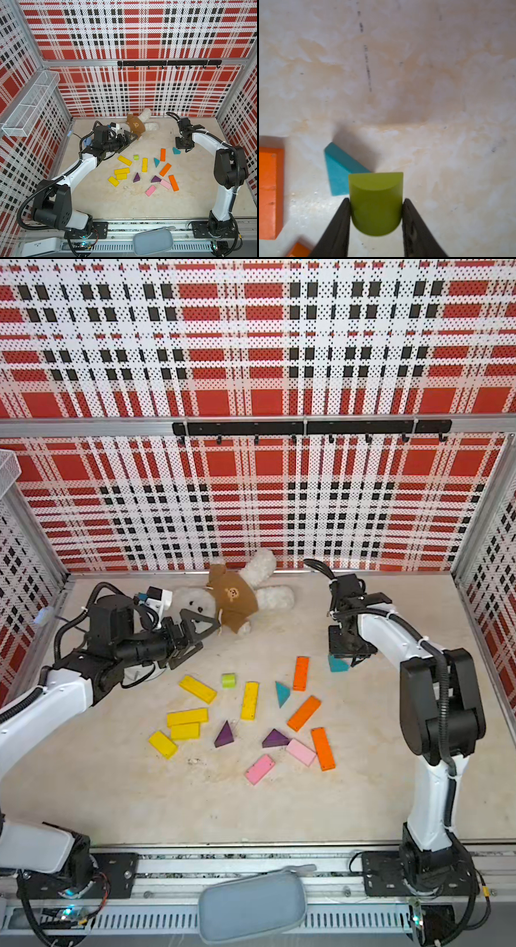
From the wrist cam's viewpoint, getting the tool on the lime-green cylinder at column 375, row 187 means going up.
